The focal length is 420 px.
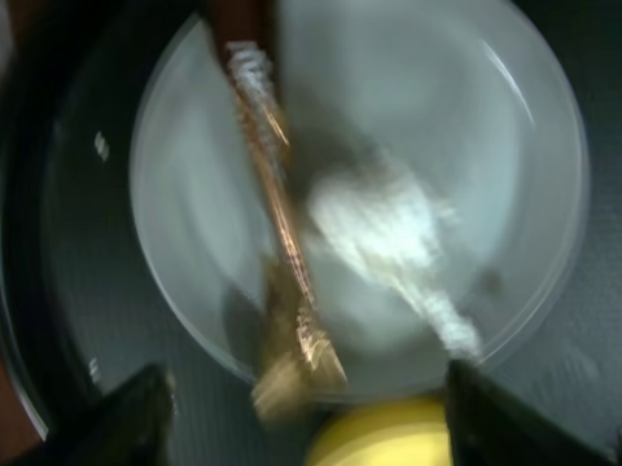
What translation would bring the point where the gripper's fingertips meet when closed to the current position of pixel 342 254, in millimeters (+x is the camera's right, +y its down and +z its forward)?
(16, -24, 103)

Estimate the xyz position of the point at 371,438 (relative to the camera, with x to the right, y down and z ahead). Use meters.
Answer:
(0.025, 0.085, 0.174)

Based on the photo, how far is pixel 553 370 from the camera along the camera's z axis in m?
0.217

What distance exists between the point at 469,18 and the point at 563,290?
0.137 m

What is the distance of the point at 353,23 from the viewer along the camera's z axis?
180 mm

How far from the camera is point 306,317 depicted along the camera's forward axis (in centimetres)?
17.8

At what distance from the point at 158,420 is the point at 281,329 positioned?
9.6 cm

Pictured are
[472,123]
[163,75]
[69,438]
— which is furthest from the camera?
[472,123]

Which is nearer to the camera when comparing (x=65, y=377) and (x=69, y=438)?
(x=69, y=438)

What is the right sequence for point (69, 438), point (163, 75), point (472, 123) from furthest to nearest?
point (472, 123)
point (163, 75)
point (69, 438)

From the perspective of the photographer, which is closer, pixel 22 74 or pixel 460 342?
pixel 22 74

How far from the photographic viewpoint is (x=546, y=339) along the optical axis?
214mm

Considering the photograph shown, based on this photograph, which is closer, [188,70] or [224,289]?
[188,70]

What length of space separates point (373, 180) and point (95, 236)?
134 mm

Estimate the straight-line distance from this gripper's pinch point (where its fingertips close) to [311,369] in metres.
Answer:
0.093

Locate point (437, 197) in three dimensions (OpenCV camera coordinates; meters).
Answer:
(0.059, -0.017, 0.197)

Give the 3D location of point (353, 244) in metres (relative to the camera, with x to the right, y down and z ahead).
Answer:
(0.019, 0.005, 0.195)

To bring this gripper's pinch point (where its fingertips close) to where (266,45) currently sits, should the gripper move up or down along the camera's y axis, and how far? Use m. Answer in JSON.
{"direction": "up", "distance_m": 0.097}

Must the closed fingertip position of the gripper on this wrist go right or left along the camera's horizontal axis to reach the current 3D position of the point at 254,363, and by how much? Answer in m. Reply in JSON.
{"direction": "left", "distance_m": 0.025}

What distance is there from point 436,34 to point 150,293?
177mm

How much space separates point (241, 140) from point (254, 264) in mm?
58

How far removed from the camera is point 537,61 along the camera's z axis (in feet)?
0.563

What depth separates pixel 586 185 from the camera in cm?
20.0

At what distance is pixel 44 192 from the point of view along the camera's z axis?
7.56 inches

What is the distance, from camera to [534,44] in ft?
0.554

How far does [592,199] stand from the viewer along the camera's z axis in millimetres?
201

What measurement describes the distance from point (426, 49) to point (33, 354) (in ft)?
0.748
